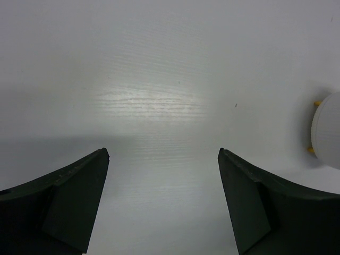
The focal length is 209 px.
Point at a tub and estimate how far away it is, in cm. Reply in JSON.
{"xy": [327, 130], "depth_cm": 34.3}
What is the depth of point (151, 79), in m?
0.257
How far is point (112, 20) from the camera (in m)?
0.233
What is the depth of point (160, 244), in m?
0.283
